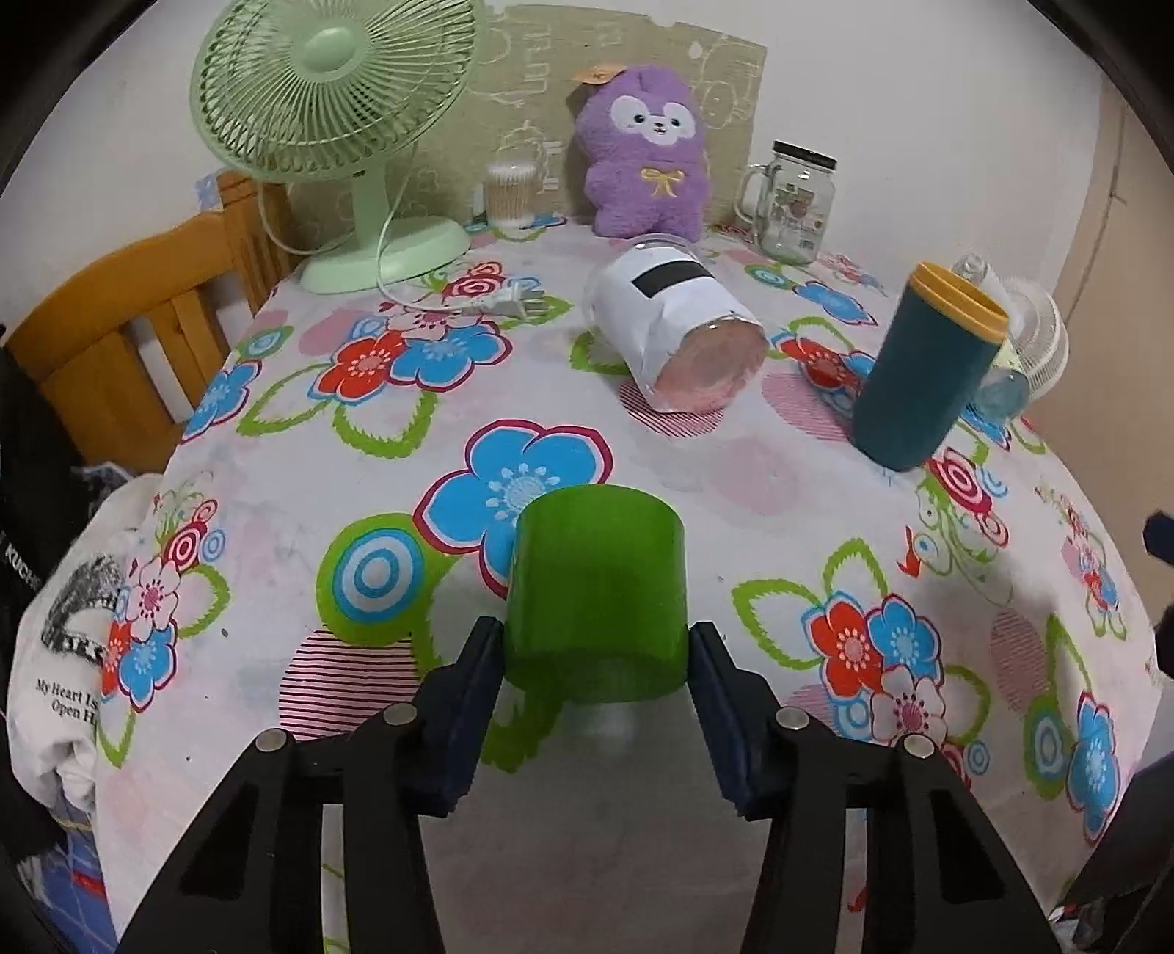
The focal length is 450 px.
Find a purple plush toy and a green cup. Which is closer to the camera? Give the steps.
Purple plush toy: pixel (642, 137), depth ≈ 33.1 cm
Green cup: pixel (596, 627), depth ≈ 9.9 cm
Compare the depths: 9.9 < 33.1
Closer to the camera: green cup
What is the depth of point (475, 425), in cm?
20.7
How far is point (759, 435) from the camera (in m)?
0.216
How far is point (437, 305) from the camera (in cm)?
29.0
